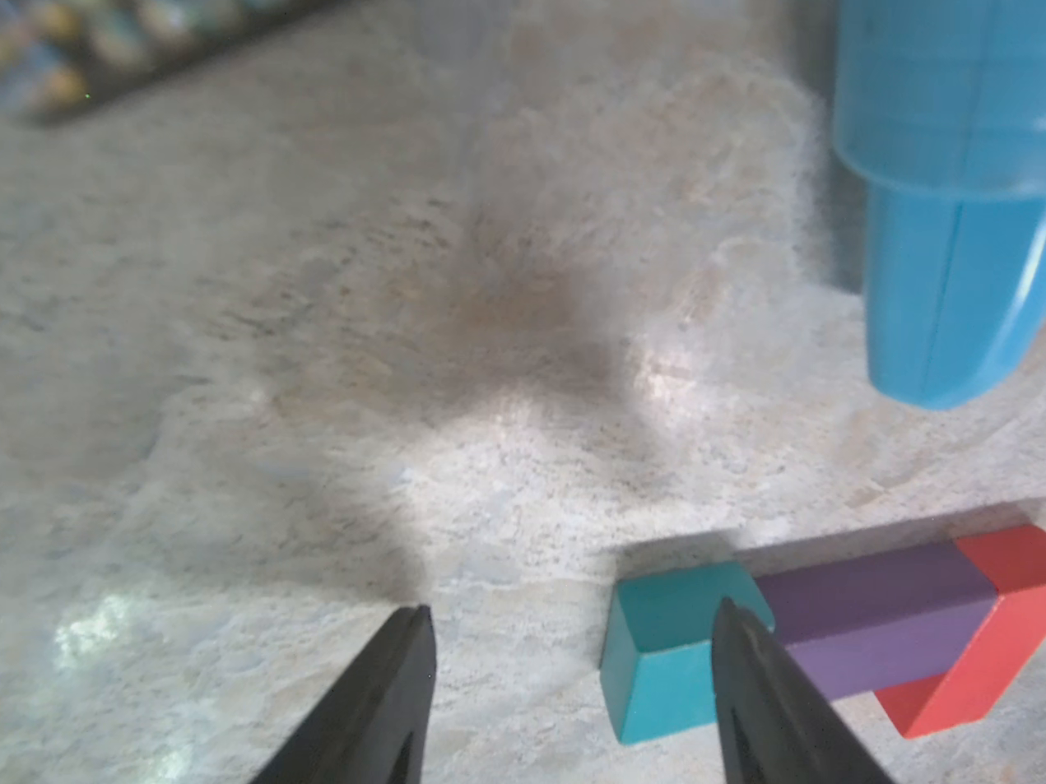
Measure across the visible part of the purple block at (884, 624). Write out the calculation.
Real span: about 3.1 cm
Endpoints: (869, 555), (898, 684)
Apparent span = sqrt((898 - 869)^2 + (684 - 555)^2) = 132 px
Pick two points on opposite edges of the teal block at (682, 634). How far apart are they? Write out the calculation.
Real span: about 3.3 cm
Endpoints: (668, 572), (704, 724)
Apparent span = sqrt((704 - 668)^2 + (724 - 572)^2) = 156 px
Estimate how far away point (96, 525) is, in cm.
7.6
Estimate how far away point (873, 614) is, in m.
0.117
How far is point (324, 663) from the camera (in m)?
0.101
